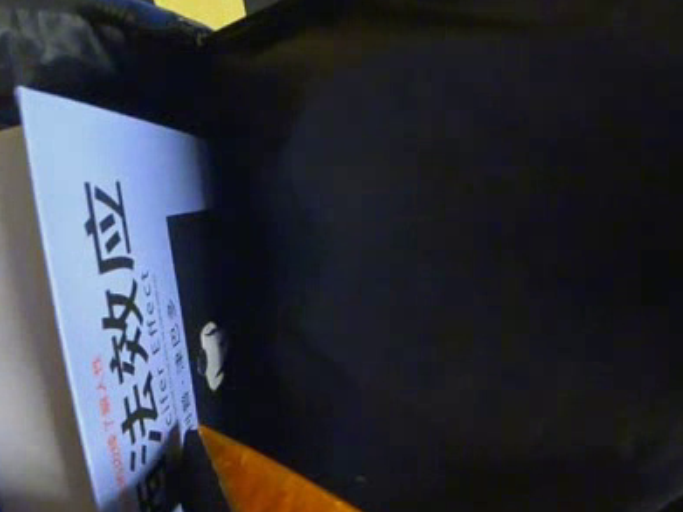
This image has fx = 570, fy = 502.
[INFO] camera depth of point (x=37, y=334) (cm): 8
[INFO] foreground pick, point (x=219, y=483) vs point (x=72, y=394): point (x=72, y=394)
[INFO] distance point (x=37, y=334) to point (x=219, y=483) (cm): 7
